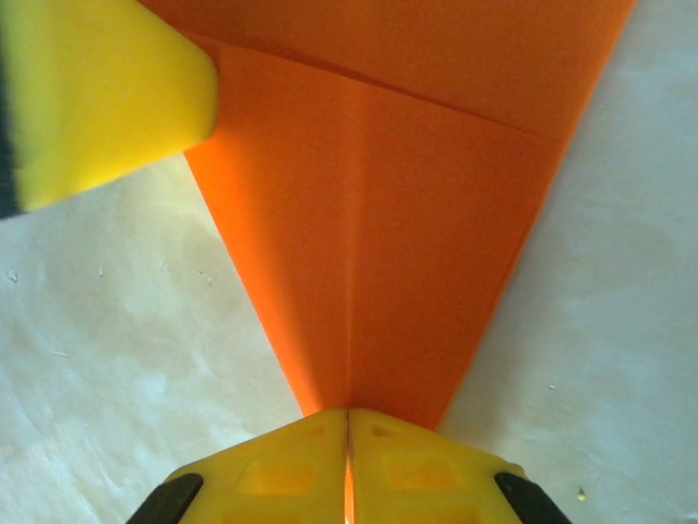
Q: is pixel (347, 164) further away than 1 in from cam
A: Yep.
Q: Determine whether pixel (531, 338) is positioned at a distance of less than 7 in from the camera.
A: Yep.
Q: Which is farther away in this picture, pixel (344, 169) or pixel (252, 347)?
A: Pixel (252, 347).
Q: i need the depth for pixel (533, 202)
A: 2.7 in.
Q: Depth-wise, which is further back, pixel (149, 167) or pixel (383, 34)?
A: Pixel (149, 167).
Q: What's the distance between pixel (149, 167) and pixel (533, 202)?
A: 3.5 in.
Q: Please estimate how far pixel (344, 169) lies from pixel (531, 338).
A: 1.8 in.
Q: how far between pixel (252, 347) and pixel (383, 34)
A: 2.8 in.
